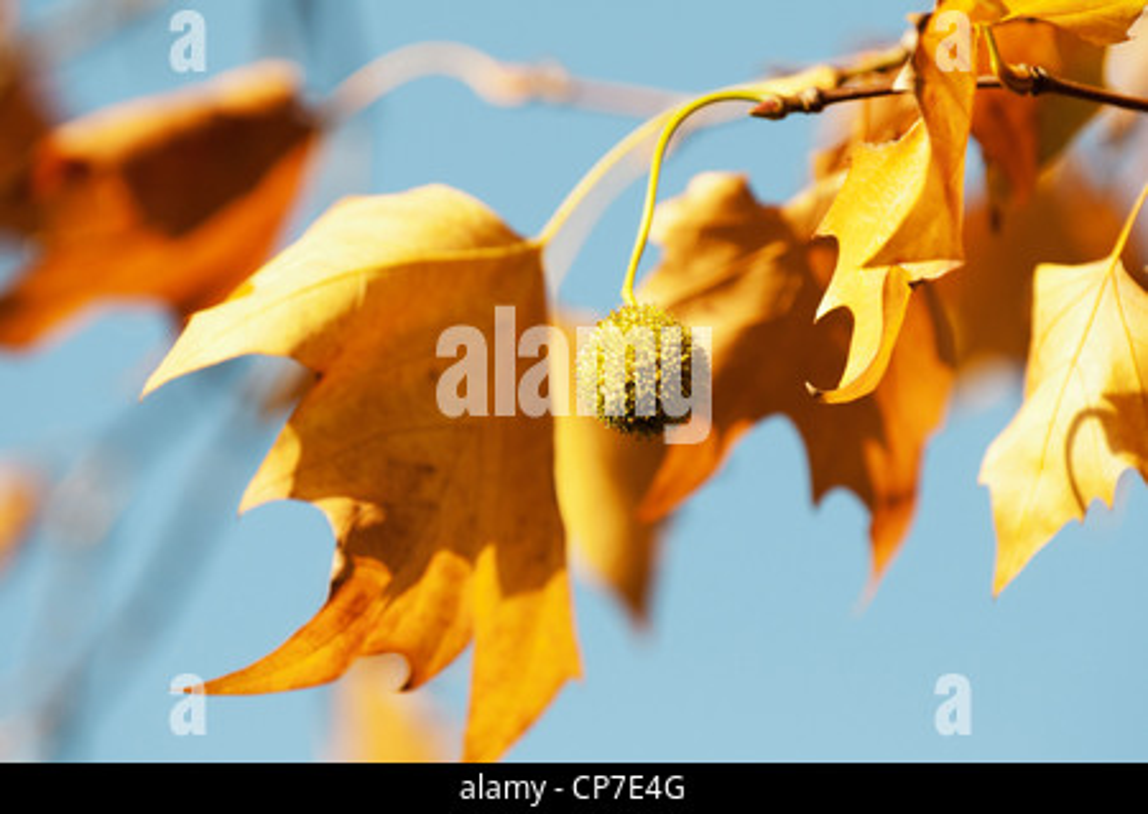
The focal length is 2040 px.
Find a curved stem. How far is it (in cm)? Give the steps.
Pixel: (656, 169)
Opposite edges: (623, 299), (720, 90)
Size in the image = √((720 - 623)² + (299 - 90)²) = 230 px
True size ≈ 4.7 cm
Depth = focal length · true size / size in the image = 2040 · 4.7 / 230 = 41.7 cm
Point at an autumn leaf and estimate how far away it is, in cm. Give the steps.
Pixel: (409, 452)
Opposite edges: (353, 202), (480, 759)
Size in the image = √((480 - 353)² + (759 - 202)²) = 571 px
True size ≈ 12.8 cm
Depth = focal length · true size / size in the image = 2040 · 12.8 / 571 = 45.7 cm
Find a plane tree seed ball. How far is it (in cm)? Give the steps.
Pixel: (639, 371)
Opposite edges: (626, 432), (649, 307)
Size in the image = √((649 - 626)² + (432 - 307)²) = 127 px
True size ≈ 2.6 cm
Depth = focal length · true size / size in the image = 2040 · 2.6 / 127 = 41.8 cm
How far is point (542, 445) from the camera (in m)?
0.480
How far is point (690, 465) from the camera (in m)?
0.488
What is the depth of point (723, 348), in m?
0.488
